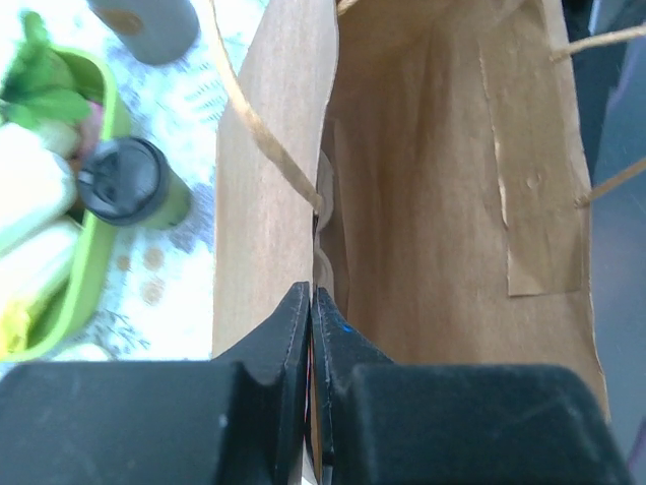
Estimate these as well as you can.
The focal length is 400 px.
Measured from the camera, the surface at (412, 467) is 29 mm away.
Relative to the camera, the surface at (295, 259) sits at a depth of 153 mm.
The depth of the surface at (498, 286) is 253 mm.
The range from the camera to the surface at (196, 83) is 517 mm.
